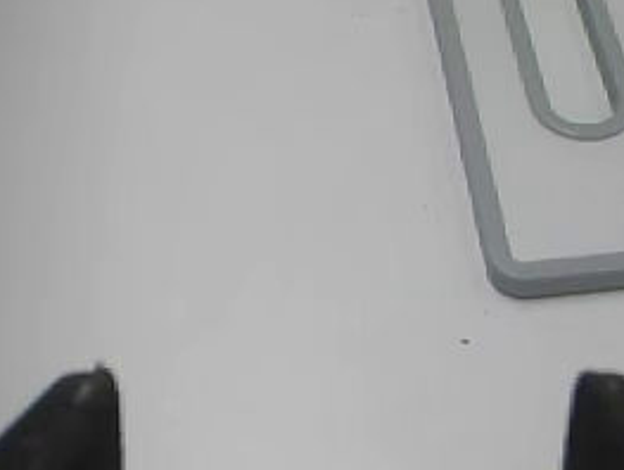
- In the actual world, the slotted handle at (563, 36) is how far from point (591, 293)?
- ~11.6 cm.
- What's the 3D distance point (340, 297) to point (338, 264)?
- ~1.3 cm.
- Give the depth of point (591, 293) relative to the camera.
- ~39.0 cm.
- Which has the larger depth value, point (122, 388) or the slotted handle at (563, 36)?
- The slotted handle at (563, 36).
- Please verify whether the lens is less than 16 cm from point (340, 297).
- No.
